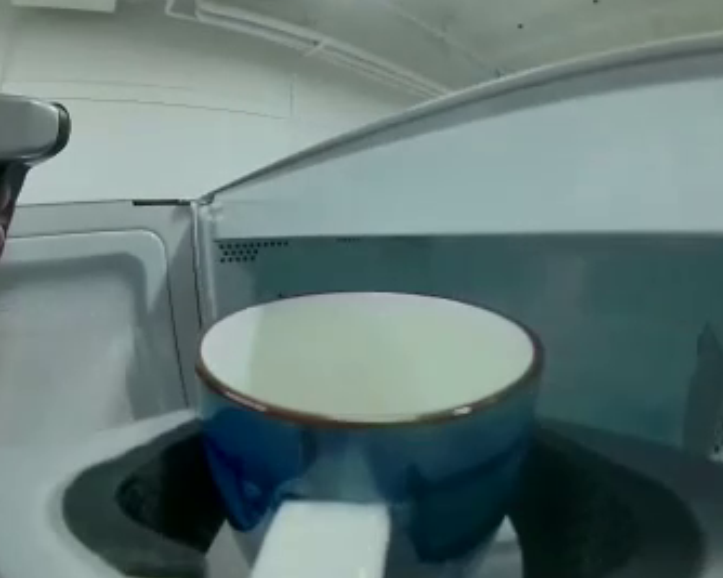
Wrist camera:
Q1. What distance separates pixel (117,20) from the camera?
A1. 195.8 cm

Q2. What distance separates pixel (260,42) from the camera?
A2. 280.5 cm

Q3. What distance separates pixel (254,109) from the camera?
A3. 293.0 cm

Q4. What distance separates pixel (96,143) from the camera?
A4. 216.8 cm

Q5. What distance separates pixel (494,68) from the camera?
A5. 366.2 cm

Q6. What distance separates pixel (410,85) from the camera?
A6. 359.3 cm

